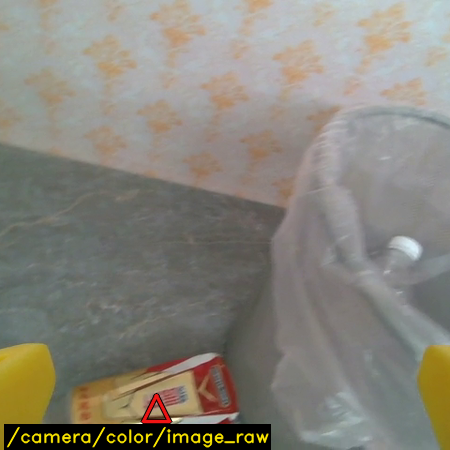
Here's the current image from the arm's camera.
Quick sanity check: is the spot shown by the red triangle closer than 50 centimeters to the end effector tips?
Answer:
yes
